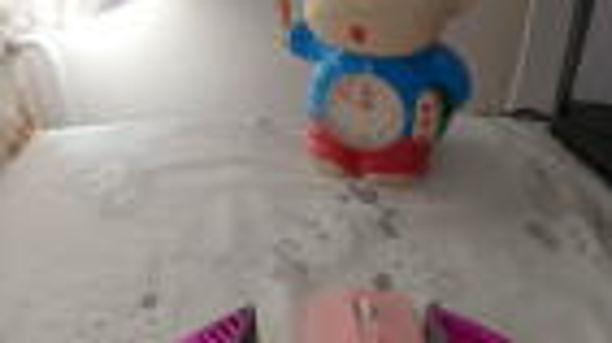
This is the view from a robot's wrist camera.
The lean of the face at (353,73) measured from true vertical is 5°.
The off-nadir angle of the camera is 54°.
